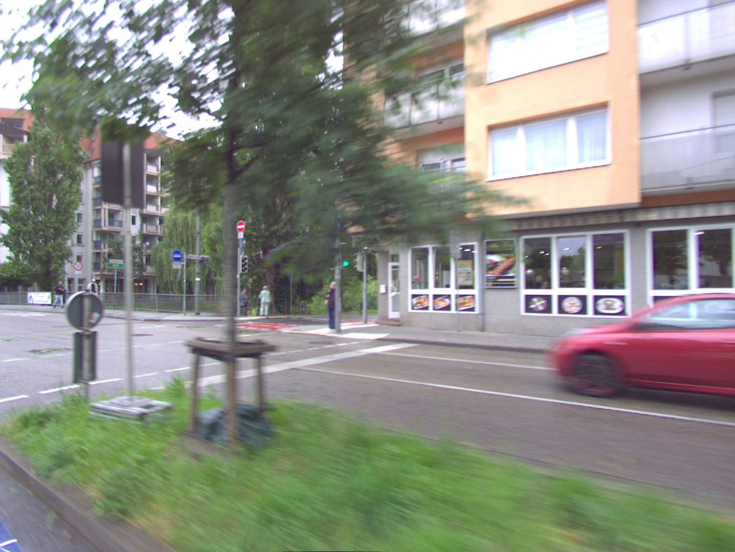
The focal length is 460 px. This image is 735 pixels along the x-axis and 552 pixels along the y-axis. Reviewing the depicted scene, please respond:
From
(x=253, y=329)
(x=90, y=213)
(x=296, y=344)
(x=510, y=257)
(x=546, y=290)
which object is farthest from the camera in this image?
(x=90, y=213)

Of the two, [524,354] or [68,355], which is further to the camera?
[524,354]

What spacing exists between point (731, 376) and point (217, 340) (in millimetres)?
12476

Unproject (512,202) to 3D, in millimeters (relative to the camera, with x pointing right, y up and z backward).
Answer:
(980, 480, -3174)

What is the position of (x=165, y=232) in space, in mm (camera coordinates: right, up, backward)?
(-27021, 5685, -59669)

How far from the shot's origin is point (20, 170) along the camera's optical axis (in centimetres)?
4360

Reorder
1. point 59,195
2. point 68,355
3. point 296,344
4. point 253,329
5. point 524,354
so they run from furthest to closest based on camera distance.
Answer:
point 59,195, point 253,329, point 296,344, point 524,354, point 68,355

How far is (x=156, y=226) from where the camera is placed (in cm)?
6382

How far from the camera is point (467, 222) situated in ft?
9.88

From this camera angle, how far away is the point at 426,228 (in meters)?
2.76

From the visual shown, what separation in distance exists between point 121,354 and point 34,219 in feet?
143

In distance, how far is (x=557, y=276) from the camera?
14.2m

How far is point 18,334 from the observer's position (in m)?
15.4

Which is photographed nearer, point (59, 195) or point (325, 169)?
point (325, 169)

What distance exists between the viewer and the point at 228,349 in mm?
11633

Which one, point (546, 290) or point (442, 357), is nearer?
point (442, 357)

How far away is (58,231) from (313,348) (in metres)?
44.7

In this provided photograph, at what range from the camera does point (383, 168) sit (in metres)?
2.88

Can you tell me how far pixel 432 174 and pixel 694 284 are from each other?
41.9ft

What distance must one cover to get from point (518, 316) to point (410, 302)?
147 inches

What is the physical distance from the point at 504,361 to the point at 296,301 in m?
22.0

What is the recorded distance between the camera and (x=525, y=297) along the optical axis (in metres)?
14.7

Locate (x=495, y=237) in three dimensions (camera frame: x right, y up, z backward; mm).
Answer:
(848, 247, -3121)
